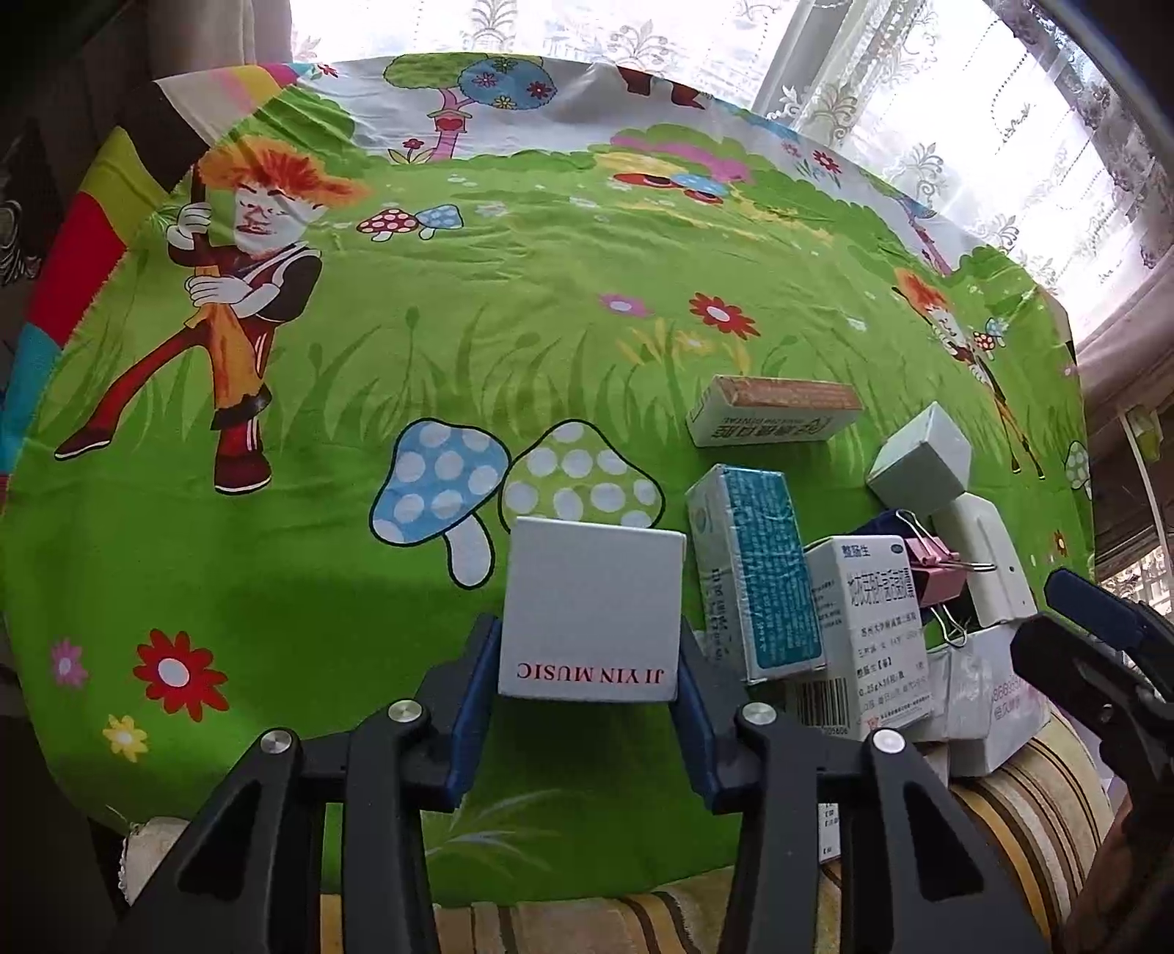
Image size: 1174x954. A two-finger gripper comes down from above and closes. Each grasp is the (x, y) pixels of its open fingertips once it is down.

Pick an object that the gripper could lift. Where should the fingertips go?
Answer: [[802, 376], [805, 484]]

